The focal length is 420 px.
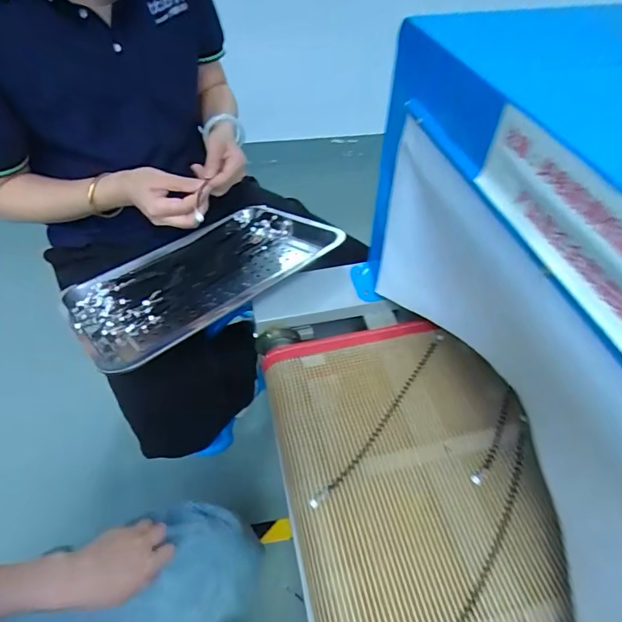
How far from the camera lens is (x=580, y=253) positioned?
0.243 m

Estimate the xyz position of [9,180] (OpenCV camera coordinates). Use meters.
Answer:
(-0.448, -0.194, 0.628)

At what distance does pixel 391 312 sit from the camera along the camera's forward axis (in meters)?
0.626

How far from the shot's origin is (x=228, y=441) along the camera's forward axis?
107.0 centimetres

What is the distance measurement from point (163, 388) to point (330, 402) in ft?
1.047

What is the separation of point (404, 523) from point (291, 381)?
0.674ft

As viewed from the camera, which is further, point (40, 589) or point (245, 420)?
point (245, 420)

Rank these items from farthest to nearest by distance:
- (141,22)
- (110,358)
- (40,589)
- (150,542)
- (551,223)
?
1. (141,22)
2. (110,358)
3. (150,542)
4. (40,589)
5. (551,223)

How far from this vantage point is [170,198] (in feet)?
1.894

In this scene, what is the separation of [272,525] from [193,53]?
996 millimetres

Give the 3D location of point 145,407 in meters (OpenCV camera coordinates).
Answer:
(-0.259, 0.152, 0.659)

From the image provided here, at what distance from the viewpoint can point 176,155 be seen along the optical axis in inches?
31.09

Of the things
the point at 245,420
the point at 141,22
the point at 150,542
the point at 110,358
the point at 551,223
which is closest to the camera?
the point at 551,223

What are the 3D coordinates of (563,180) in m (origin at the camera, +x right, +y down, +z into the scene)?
(0.150, -0.077, 0.246)

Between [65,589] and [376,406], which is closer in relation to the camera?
[65,589]

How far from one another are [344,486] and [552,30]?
501 mm

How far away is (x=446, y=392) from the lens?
1.708ft

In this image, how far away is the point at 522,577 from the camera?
387mm

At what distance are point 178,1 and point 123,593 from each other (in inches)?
32.83

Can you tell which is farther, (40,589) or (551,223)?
(40,589)

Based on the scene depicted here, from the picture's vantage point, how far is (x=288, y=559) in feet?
2.971

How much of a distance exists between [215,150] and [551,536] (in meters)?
0.674

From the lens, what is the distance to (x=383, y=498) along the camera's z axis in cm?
43.9
